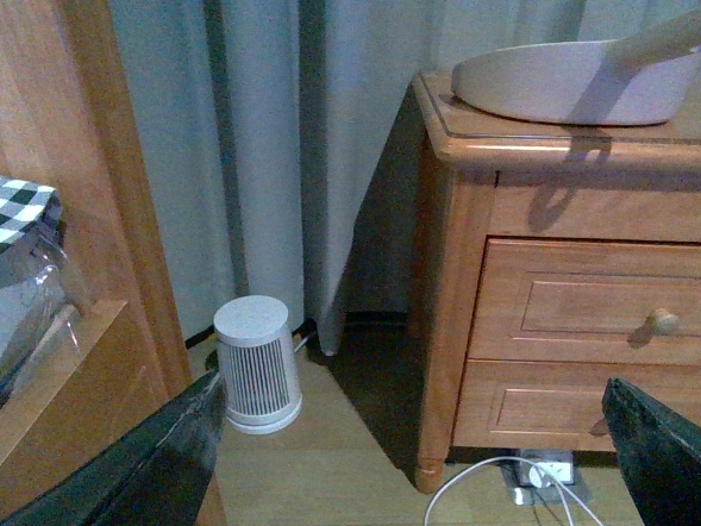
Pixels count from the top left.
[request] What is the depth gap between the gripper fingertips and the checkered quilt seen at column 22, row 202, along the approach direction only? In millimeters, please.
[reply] 209
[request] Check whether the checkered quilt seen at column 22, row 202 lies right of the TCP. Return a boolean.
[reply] False
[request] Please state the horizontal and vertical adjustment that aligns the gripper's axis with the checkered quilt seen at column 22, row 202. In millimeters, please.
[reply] 229 left; 30 down
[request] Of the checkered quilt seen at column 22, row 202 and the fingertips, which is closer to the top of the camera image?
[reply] The checkered quilt seen at column 22, row 202
